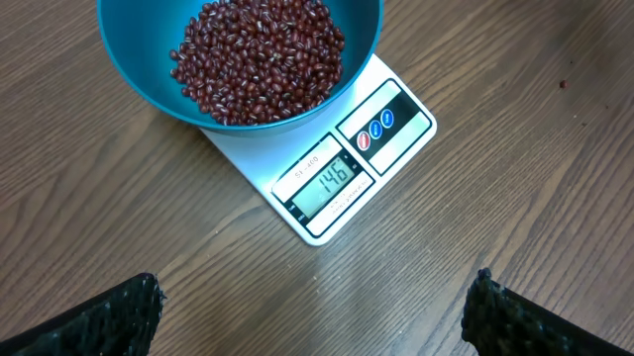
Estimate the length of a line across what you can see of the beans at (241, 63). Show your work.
Real span ≈ 12.5 cm
Edge pixels: (176, 63), (343, 63)
Span in the image = 343 − 176 = 167 px
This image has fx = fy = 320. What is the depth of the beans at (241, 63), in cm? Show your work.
Distance from the camera = focal length × real span ÷ span in the image = 320 × 12.5 ÷ 167 = 24.0 cm
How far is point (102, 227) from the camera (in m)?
0.257
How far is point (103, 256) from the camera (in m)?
0.253
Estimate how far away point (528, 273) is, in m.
0.274
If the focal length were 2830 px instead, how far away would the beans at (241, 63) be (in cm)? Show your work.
Distance from the camera = focal length × real span ÷ span in the image = 2830 × 12.5 ÷ 167 = 211.8 cm
